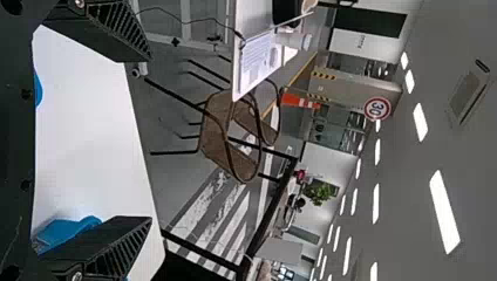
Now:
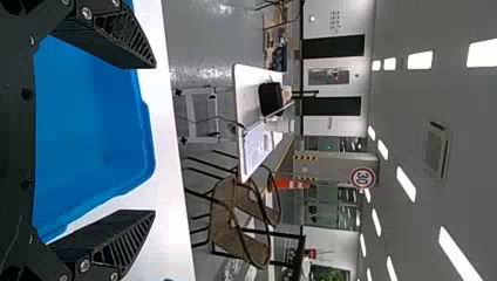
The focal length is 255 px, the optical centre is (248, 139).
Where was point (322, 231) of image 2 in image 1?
[324, 149]
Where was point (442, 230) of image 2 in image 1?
[437, 173]
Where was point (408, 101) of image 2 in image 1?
[461, 29]
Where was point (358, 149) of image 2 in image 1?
[383, 76]
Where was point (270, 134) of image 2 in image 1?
[280, 47]
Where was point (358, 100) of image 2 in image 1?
[402, 18]
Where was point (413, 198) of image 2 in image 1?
[421, 138]
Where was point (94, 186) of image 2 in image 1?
out of view
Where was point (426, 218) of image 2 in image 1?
[426, 159]
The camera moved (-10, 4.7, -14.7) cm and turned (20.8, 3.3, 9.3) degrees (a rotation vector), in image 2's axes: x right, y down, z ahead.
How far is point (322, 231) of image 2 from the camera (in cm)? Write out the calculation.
Same point in image 1: (324, 149)
Lens distortion: small
Without the rotation = (324, 149) rotated by (-20.8, -3.3, -9.3) degrees = (322, 233)
Parallax in y = 233 - 231 = 2 px, too small to triangulate
Depth by eye ≈ 1000.3 cm
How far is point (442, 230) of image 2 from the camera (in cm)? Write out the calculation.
Same point in image 1: (437, 173)
Lens distortion: small
Without the rotation = (437, 173) rotated by (-20.8, -3.3, -9.3) degrees = (443, 239)
Parallax in y = 239 - 230 = 9 px, too small to triangulate
Depth by eye ≈ 350.0 cm
